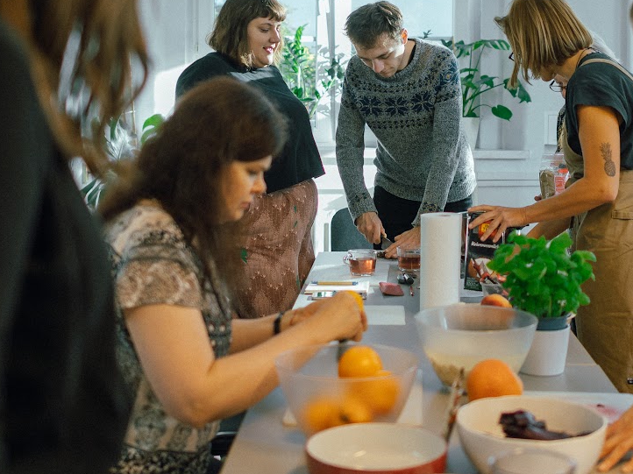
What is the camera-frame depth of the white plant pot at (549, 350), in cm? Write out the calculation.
Edges: (552, 317), (541, 376)
Real span across the line of sight ≈ 12.2 cm
Span in pixels = √((552 - 541)² + (376 - 317)²) = 60 px
Focal length ≈ 1050 px
Depth = focal length · real span / span in pixels = 1050 · 12.2 / 60 = 213.5 cm
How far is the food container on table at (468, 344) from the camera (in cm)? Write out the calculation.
Edges: (423, 349), (536, 328)
Real span across the line of sight ≈ 21.4 cm
Span in pixels = √((536 - 423)² + (349 - 328)²) = 115 px
Depth = focal length · real span / span in pixels = 1050 · 21.4 / 115 = 195.4 cm
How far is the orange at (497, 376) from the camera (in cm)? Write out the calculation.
Edges: (465, 383), (522, 383)
Real span across the line of sight ≈ 9.5 cm
Span in pixels = 522 - 465 = 57 px
Depth = focal length · real span / span in pixels = 1050 · 9.5 / 57 = 175.0 cm
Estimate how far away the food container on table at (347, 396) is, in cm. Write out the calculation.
Edges: (280, 386), (418, 363)
Real span across the line of sight ≈ 22.1 cm
Span in pixels = √((418 - 280)² + (386 - 363)²) = 140 px
Depth = focal length · real span / span in pixels = 1050 · 22.1 / 140 = 165.8 cm
